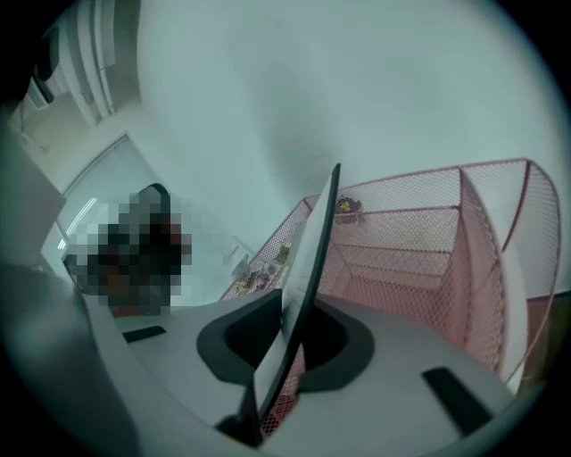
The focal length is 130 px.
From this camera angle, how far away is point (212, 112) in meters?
0.411

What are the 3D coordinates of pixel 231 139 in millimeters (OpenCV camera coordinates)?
(-223, -353, 479)

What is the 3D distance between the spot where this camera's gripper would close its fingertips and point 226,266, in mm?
1119

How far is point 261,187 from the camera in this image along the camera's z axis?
1.951 ft

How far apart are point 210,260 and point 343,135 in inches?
45.93

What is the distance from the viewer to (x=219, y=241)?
3.533 feet

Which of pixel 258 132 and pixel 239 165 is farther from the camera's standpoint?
pixel 239 165

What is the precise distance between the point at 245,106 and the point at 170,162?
1009mm

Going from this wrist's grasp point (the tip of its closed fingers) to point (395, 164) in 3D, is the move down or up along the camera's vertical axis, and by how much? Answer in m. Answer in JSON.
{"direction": "up", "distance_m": 0.206}

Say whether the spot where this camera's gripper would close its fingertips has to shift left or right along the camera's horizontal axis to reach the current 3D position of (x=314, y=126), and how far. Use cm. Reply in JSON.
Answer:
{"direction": "right", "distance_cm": 8.4}

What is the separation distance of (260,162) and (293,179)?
0.511 feet

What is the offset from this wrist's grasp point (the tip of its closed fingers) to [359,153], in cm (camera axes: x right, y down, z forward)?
(19.8, -24.0, 19.6)

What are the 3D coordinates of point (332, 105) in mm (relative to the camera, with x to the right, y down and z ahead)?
(111, -287, 251)

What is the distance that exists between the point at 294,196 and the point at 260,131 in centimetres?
26.6

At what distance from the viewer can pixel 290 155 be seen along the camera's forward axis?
411 millimetres

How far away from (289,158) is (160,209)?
40.8cm

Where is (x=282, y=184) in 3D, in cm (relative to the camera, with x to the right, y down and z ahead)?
(-1.4, -16.2, 51.6)

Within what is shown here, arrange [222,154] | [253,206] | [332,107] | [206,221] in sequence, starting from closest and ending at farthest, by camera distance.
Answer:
[332,107]
[222,154]
[253,206]
[206,221]

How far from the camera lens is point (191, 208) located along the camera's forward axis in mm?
1025

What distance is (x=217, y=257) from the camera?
103.9 centimetres

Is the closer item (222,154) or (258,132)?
(258,132)

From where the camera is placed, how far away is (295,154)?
0.400 metres

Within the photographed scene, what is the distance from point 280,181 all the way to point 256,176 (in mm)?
126

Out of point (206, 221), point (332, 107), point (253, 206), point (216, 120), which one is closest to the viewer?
point (332, 107)

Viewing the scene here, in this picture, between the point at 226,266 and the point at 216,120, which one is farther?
the point at 226,266

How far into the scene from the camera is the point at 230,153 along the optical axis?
0.543 metres

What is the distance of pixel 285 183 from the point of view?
1.647ft
